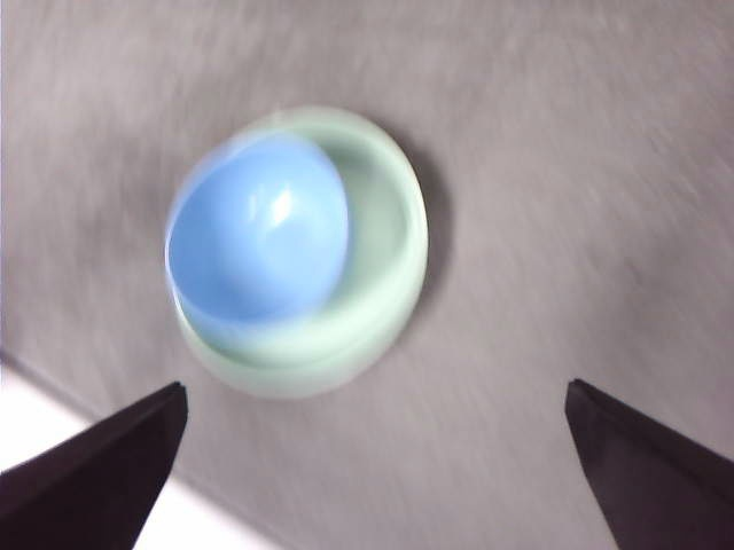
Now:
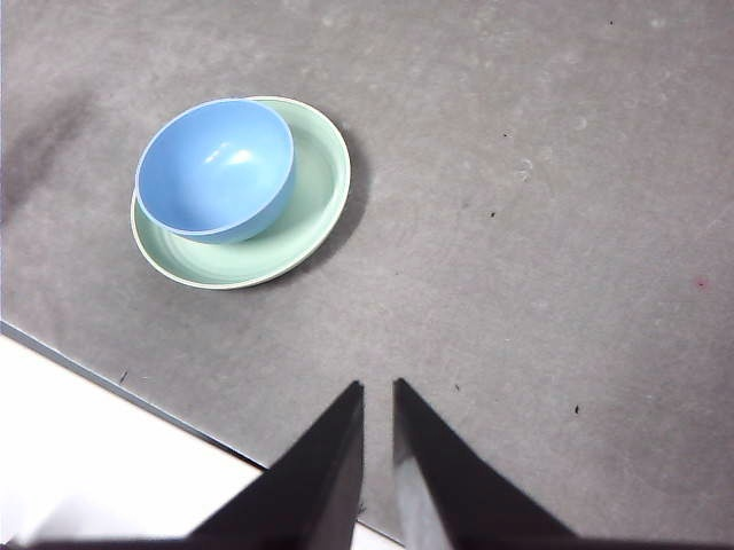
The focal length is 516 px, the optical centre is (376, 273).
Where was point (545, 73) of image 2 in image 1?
[708, 33]
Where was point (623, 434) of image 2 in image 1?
out of view
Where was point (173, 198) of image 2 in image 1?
[216, 269]
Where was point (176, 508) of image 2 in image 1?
out of view
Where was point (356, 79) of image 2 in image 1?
[425, 66]
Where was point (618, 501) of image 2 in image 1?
out of view
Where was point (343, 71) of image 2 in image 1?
[408, 54]
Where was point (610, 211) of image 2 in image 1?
out of view
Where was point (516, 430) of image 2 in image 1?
out of view
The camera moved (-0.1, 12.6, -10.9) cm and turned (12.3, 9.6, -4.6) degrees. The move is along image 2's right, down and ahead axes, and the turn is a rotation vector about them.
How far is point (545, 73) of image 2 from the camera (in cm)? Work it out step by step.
Same point in image 1: (708, 33)
Lens distortion: small
Without the rotation = (708, 33) rotated by (-12.3, -9.6, 4.6) degrees = (592, 191)
Disparity in y = 191 - 73 = 118 px
Pixels from centre = 191 - 273 = -82 px
Depth = (focal length * move down - pixels from centre * move ahead) / disparity = (516 * 12.6 - (-82) * (-10.9)) / 118 = (6501.6 - 893.8) / 118 = 5607.8 / 118 = 47.5 cm
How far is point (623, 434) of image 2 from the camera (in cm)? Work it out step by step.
Same point in image 1: out of view, so can't triangulate
Depth ~ 34.6 cm
